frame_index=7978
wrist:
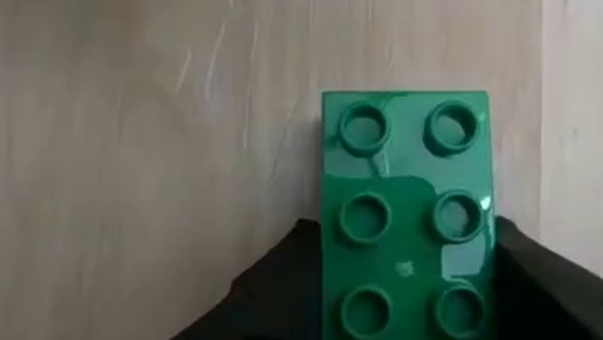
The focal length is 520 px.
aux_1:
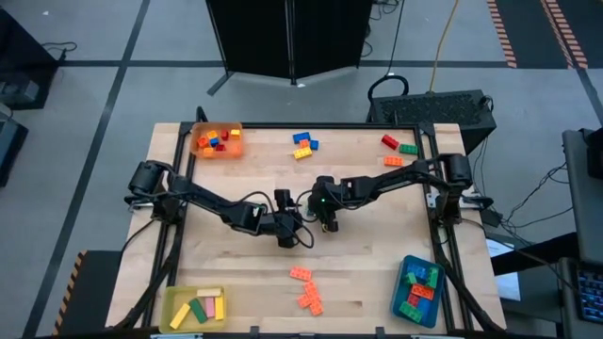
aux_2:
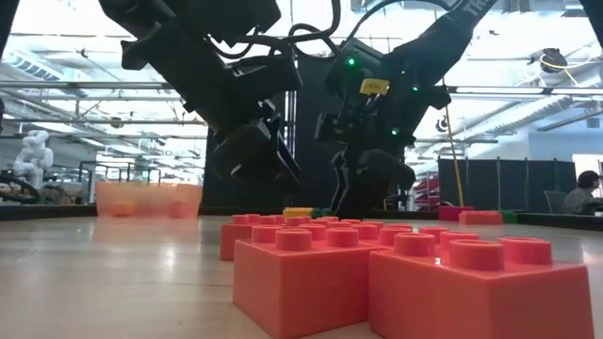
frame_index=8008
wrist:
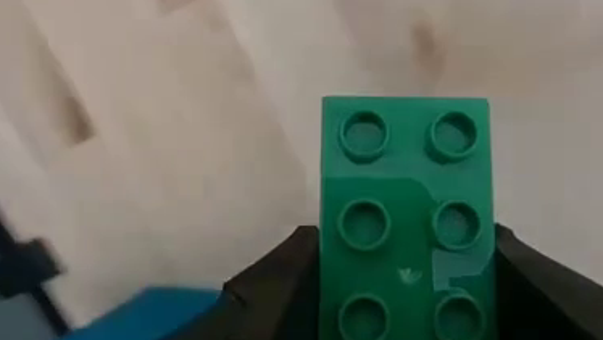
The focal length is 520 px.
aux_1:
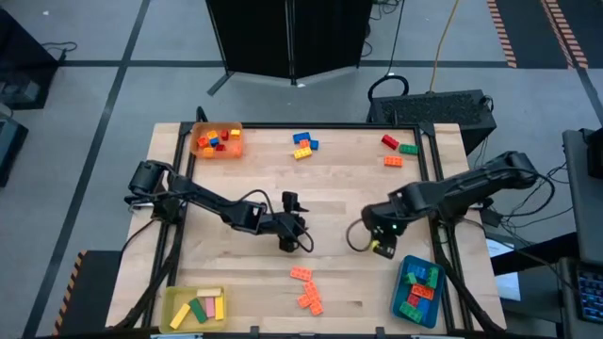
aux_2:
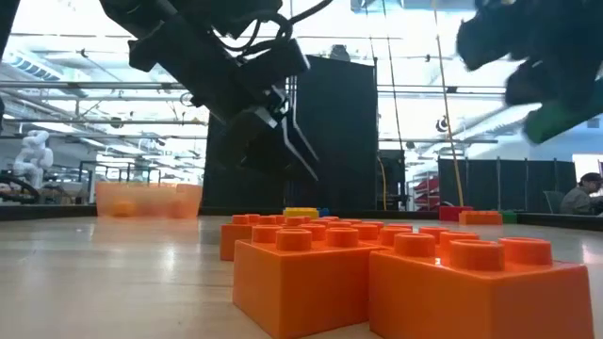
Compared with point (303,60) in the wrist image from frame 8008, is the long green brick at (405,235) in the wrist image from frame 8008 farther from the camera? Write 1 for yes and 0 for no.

0

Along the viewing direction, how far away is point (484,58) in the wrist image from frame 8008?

189 mm

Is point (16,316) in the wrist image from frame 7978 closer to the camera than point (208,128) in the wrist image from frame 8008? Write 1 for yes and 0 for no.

1

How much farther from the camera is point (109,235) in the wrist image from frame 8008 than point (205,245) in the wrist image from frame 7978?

189 mm

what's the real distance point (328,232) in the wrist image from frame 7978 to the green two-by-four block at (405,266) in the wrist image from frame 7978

13 mm

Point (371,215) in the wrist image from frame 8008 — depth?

88 mm

